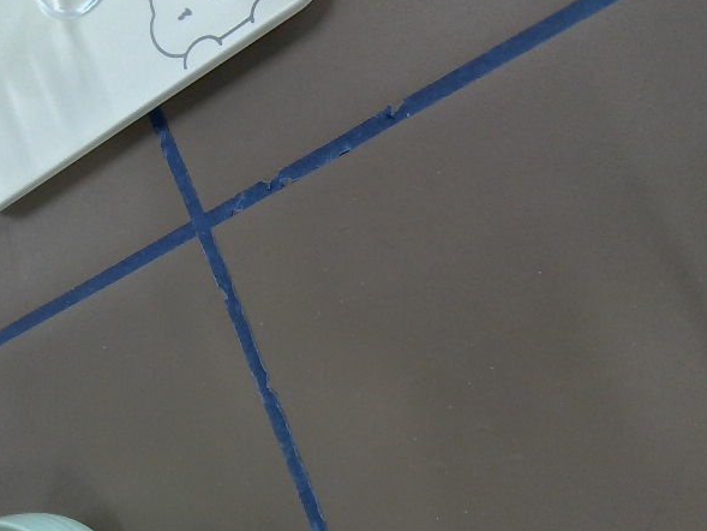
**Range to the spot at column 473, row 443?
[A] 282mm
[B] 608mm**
A

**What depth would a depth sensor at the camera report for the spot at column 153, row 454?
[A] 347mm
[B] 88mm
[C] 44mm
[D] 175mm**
A

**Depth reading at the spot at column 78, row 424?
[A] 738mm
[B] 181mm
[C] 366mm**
C

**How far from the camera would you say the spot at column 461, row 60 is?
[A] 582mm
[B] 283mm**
B

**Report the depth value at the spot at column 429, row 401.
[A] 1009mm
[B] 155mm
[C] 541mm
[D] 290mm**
D

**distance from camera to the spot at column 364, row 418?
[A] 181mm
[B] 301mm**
B

